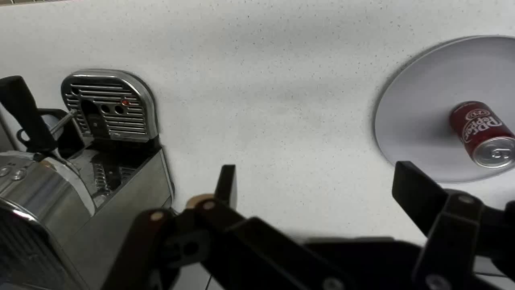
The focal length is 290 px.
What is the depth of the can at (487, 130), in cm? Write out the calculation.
Physical span ≈ 6.1 cm
Opposite edges: (466, 150), (500, 119)
Span in pixels = √((500 - 466)² + (150 - 119)²) = 46 px
Depth = focal length · physical span / span in pixels = 290 · 6.1 / 46 = 38.5 cm
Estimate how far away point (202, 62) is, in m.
0.529
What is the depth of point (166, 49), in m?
0.532
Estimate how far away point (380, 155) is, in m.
0.558
